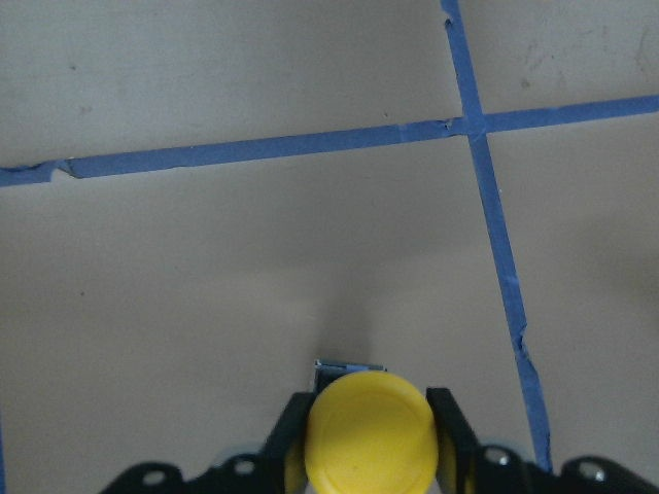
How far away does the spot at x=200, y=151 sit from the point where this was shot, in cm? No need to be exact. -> 23 centimetres
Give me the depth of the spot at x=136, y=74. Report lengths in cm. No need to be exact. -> 23 centimetres
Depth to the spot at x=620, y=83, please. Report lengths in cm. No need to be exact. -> 26 centimetres
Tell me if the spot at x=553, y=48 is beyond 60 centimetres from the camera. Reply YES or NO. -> NO
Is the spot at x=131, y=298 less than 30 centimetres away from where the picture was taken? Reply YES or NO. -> YES
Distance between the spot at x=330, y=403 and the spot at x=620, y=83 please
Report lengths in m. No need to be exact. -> 0.24 metres
